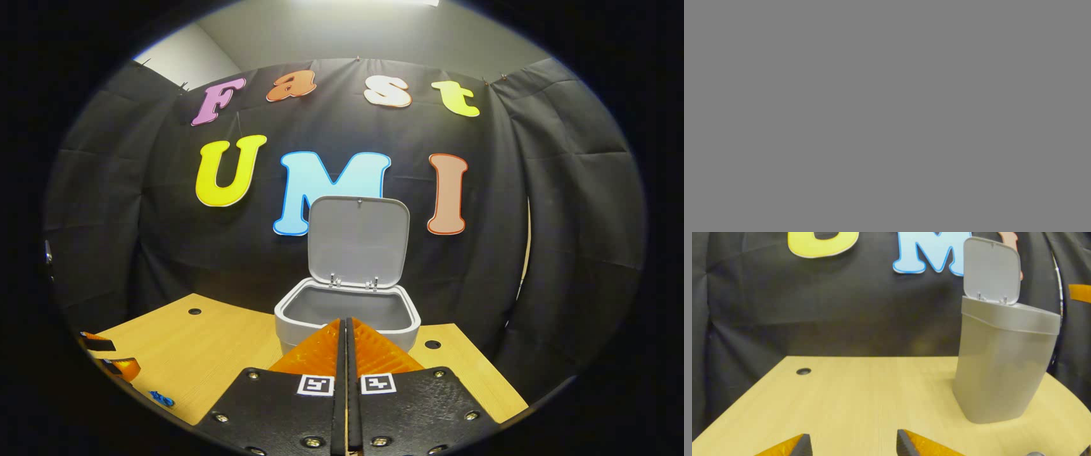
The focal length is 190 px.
From where the picture was taken, the bin at 1004,369 is about 32.5 centimetres away.
Of pixel 969,371 and pixel 944,332, the shallower in depth is pixel 969,371.
Comparing pixel 872,296 with the wooden table at 856,395, the object at greater depth is pixel 872,296.
Of pixel 800,371 and pixel 842,420, the camera is farther from pixel 800,371.
Depth comparison of pixel 873,267 and pixel 860,423: the farther is pixel 873,267.
As the crow flies, the bin at 1004,369 to the wooden table at 856,395 is 37.9 centimetres.
